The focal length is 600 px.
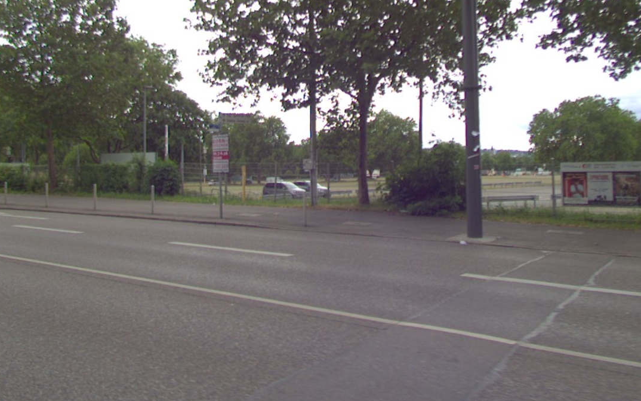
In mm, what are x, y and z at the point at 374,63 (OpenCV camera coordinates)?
(1331, -3303, 14583)

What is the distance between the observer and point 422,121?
20999 millimetres

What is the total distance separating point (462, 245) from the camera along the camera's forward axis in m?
12.2

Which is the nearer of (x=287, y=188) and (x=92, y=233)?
(x=92, y=233)

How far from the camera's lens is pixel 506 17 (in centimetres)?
1799

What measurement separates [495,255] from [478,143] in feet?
10.6

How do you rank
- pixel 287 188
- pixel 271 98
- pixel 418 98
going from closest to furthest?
pixel 271 98 < pixel 418 98 < pixel 287 188

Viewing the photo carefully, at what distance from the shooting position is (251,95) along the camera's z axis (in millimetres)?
18554

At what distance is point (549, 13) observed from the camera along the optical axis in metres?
14.8

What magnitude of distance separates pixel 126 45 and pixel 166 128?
58.8 feet

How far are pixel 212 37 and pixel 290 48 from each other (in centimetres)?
234

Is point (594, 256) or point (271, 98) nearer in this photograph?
point (594, 256)

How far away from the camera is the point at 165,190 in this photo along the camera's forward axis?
24.9 m

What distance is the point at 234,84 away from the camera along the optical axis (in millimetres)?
18344

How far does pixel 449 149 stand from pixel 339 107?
13.6 ft

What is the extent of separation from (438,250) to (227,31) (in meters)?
8.65

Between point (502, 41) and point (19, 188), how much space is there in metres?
26.9

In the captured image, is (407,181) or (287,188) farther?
(287,188)

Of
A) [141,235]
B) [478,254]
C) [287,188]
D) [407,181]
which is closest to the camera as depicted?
[478,254]

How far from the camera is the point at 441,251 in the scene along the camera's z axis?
11.2 metres

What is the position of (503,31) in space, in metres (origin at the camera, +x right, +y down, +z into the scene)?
(4.99, -4.47, 16.22)

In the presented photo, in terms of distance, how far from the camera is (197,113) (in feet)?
170

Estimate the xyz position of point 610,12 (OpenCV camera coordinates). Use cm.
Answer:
(662, -420, 1371)
